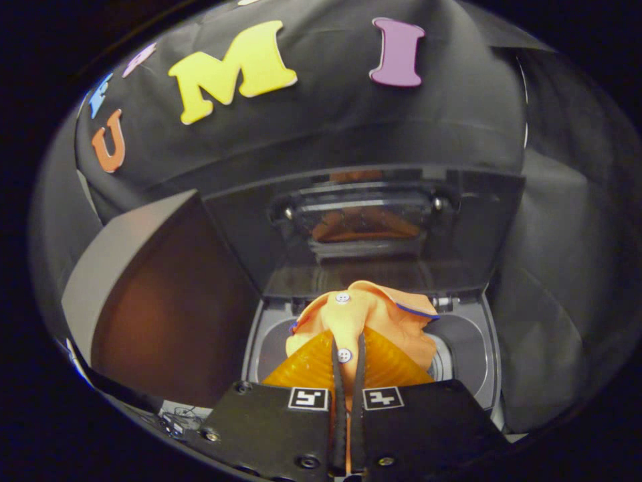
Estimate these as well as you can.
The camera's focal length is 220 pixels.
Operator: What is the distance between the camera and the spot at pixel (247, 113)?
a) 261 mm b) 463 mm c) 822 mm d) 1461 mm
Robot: b)
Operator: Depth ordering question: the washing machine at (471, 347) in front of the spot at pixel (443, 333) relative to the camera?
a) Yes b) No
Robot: a)
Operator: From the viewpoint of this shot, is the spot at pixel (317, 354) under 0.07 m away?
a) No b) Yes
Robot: a)
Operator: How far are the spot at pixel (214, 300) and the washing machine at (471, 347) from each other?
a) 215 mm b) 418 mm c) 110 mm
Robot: b)
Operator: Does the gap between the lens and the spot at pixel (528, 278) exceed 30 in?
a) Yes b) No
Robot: b)
